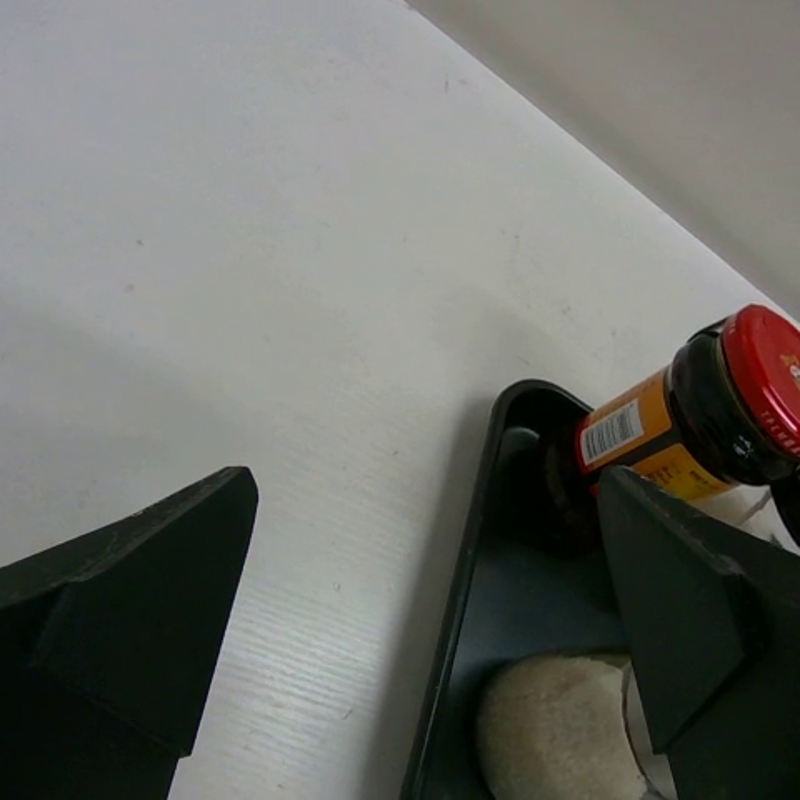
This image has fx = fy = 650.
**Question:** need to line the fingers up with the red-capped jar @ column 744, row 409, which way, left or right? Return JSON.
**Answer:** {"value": "right"}

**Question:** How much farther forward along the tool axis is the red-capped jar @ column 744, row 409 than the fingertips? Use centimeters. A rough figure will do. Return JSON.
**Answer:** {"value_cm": 7}

